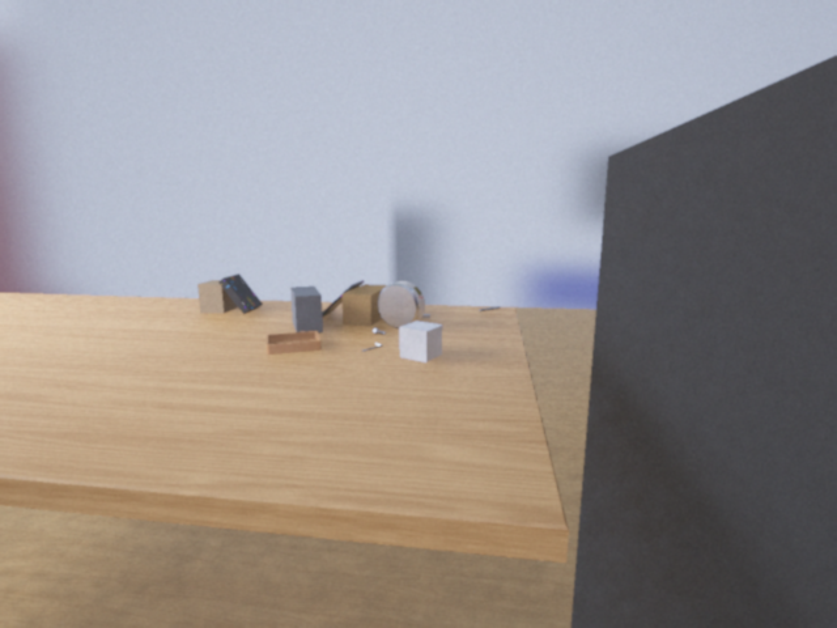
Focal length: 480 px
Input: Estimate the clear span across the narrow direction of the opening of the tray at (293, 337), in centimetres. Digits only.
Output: 6.1
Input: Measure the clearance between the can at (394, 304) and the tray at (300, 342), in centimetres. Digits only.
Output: 13.4
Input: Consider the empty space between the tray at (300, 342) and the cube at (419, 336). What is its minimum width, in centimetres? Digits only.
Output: 13.1
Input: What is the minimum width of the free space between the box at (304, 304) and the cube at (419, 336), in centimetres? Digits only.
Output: 19.6
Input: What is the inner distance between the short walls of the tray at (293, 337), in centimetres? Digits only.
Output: 7.8
